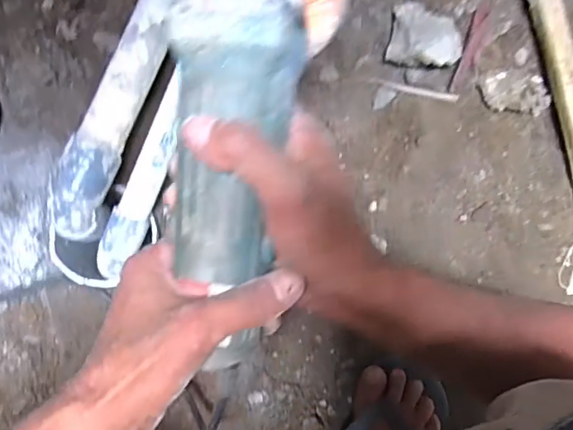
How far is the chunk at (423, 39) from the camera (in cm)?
55.4
